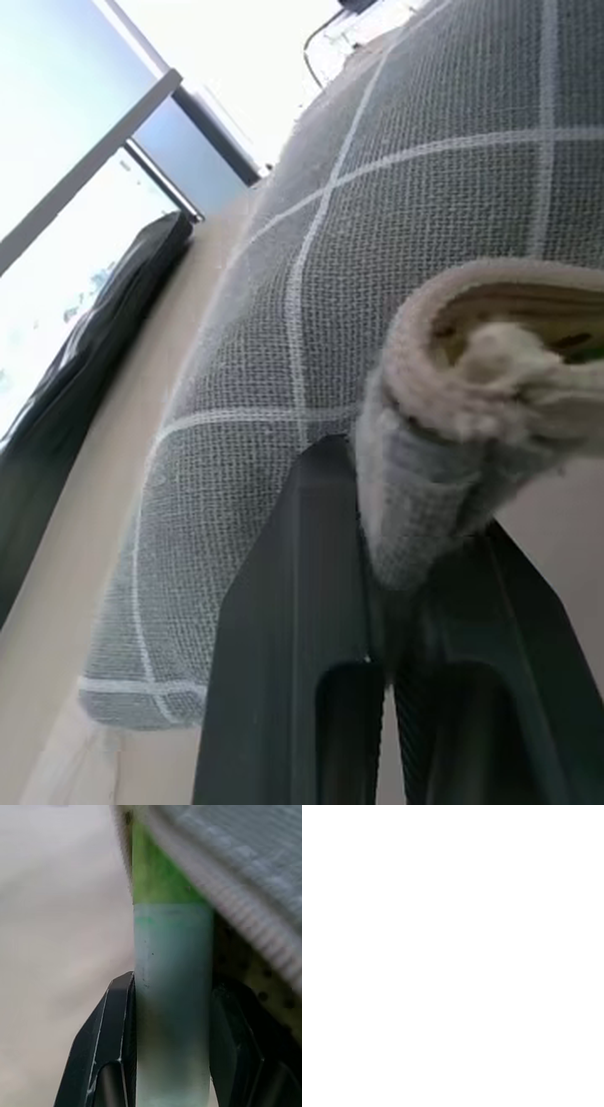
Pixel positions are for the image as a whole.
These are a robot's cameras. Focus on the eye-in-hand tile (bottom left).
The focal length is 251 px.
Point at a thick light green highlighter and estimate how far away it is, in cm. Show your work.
Pixel: (172, 995)
Edges: (136, 965), (212, 963)
Size in the image = √((212 - 136)² + (965 - 963)²) = 76 px
True size ≈ 2.4 cm
Distance from the camera = focal length × true size / size in the image = 251 × 2.4 / 76 = 7.9 cm
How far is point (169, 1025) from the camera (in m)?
0.078
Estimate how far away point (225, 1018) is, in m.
0.066
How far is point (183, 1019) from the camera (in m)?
0.078
